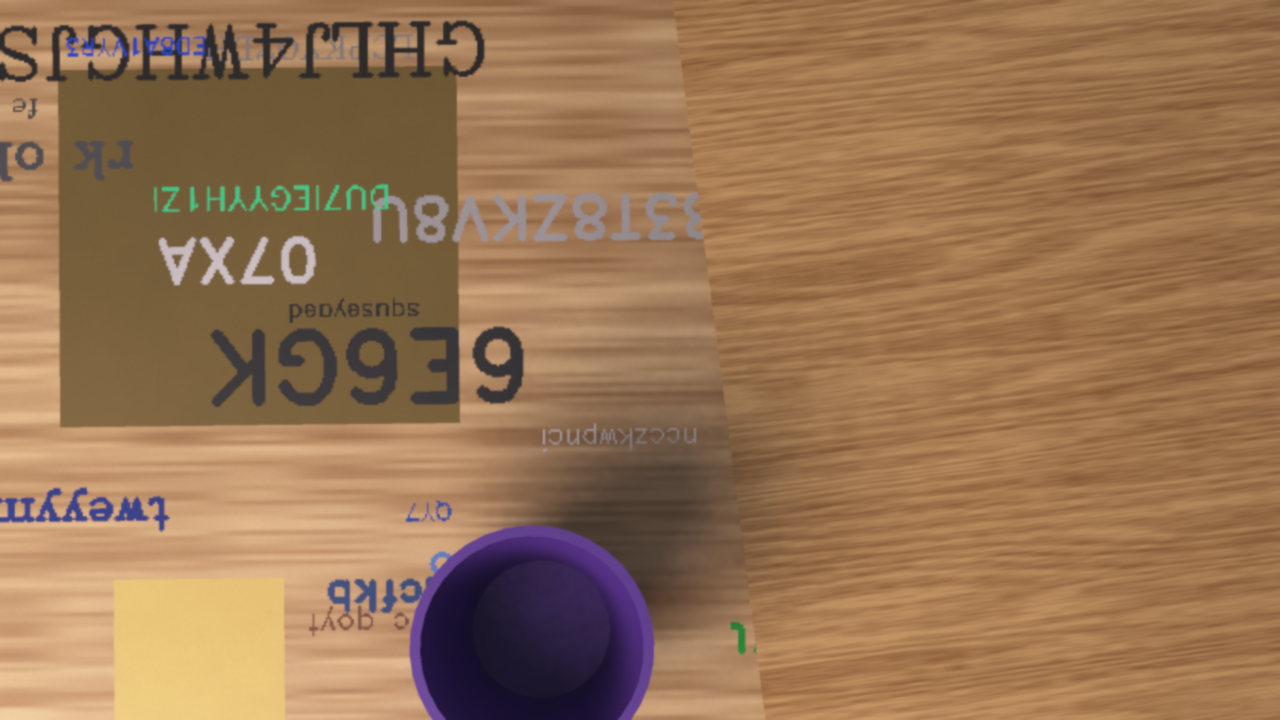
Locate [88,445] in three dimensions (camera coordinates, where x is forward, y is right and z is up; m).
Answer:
(0.860, -0.172, -0.027)

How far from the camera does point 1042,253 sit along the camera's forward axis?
33.87 inches

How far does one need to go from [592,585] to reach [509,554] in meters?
0.044

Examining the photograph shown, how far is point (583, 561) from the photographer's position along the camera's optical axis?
815 mm

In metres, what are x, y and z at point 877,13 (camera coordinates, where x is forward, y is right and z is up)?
(0.862, 0.074, 0.108)

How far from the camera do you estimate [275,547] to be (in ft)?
2.817

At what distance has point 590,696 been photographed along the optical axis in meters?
0.831

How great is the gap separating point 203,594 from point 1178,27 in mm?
351

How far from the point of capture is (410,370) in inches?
33.86

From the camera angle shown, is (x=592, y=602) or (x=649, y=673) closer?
(x=649, y=673)

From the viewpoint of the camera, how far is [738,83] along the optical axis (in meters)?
0.862

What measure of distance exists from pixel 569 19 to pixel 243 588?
0.204 metres

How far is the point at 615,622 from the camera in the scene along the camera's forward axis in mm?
839

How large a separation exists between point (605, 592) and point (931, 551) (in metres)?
0.104

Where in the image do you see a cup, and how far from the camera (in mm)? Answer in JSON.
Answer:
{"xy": [531, 631], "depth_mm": 854}

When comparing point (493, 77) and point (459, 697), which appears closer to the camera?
point (459, 697)

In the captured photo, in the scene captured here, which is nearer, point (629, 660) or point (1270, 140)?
point (629, 660)

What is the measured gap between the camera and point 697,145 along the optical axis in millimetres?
861
